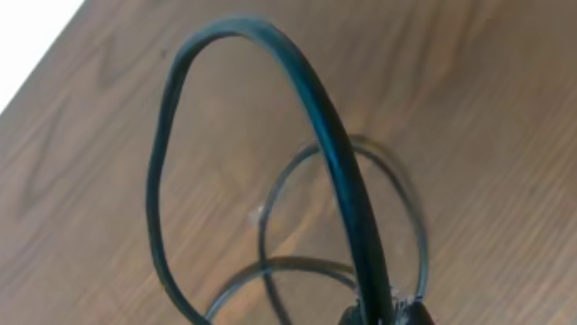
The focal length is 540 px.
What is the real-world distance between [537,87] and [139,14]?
1.191ft

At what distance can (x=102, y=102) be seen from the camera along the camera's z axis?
51.7cm

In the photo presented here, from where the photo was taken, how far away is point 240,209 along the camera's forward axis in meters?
0.416

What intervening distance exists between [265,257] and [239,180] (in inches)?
2.52

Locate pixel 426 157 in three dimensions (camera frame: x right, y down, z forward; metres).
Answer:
(0.092, -0.003, 0.351)

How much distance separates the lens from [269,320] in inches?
15.08

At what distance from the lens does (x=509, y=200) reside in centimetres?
31.7

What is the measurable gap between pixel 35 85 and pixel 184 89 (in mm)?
188

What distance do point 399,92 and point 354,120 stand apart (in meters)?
0.038

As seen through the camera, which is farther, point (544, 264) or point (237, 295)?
point (237, 295)

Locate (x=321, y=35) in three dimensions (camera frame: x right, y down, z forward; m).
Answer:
(0.026, -0.097, 0.414)

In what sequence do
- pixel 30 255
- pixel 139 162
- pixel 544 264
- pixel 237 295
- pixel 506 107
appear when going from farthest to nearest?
pixel 30 255 > pixel 139 162 > pixel 237 295 > pixel 506 107 > pixel 544 264

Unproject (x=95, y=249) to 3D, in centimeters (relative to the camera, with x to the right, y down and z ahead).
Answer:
(-15.8, 7.2, 48.1)

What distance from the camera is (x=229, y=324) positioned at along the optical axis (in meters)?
0.399

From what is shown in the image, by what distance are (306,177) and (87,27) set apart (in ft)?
0.964

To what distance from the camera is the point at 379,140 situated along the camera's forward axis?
0.370 meters

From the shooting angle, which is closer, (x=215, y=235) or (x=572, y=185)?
(x=572, y=185)

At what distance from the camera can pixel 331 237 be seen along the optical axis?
1.222 feet

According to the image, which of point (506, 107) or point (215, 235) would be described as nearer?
point (506, 107)

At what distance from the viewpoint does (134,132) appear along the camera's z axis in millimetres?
490

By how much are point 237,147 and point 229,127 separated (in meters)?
0.019

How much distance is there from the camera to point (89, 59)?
54.0 cm

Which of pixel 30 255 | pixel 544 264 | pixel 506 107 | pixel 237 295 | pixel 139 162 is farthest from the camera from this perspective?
pixel 30 255
